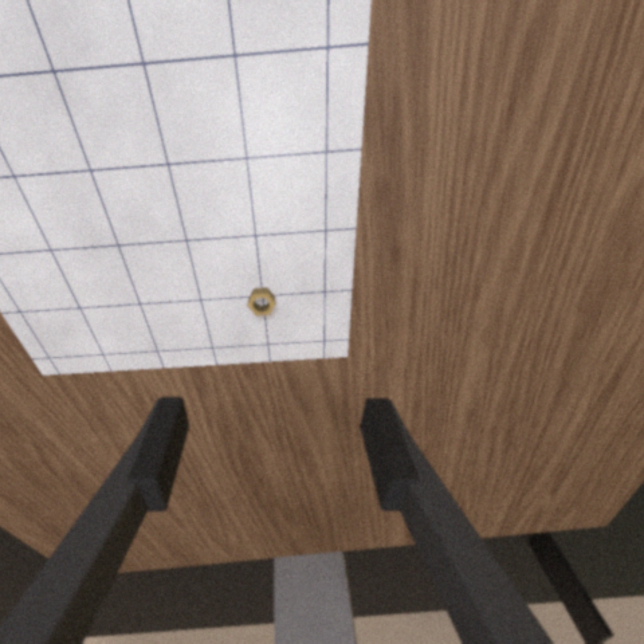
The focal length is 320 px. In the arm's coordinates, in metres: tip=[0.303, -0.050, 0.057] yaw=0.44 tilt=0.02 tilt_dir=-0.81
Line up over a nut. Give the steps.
Nut: at (262, 307)
Spot straight below the gripper: (275, 291)
Gap right in the image ≈ -0.008 m
Gap up in the image ≈ -0.010 m
Image right, in the arm's axes = (cos(yaw), sin(yaw)) = (cos(0.44), sin(0.44)) = (0.905, 0.426)
Image up, in the arm's axes = (-sin(yaw), cos(yaw)) = (-0.426, 0.905)
Move = gap right × image right + gap up × image up = -0.008 × (0.905, 0.426) + (-0.010) × (-0.426, 0.905) = (-0.003, -0.012) m
Target = tip + move = (0.303, -0.050) + (-0.003, -0.012) = (0.300, -0.062) m
Distance to move = √((-0.003)² + (-0.012)²) = 0.012 m
Already lined up (within 0.02 m)? 0.012 < 0.02, so yes
